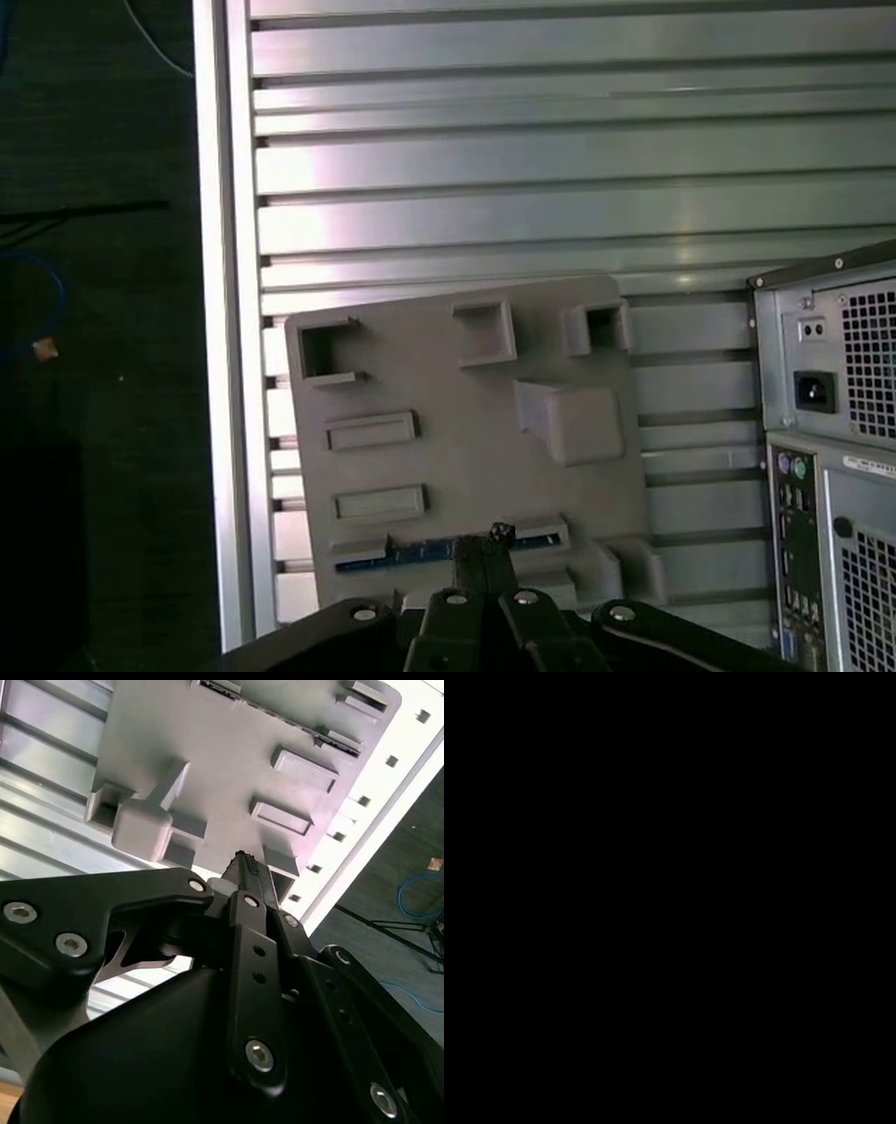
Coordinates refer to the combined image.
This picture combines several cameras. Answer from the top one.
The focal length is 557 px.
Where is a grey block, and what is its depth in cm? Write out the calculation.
Location: (421, 364)
Edges: (305, 481), (639, 437)
Apparent size = √((639 − 305)² + (481 − 437)²) = 337 px
Real size ≈ 21.7 cm
Depth = focal length × real size / apparent size = 557 × 21.7 / 337 = 35.9 cm
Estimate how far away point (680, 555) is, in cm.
36.3
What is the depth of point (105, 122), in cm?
121.6
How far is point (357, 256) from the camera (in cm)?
36.5
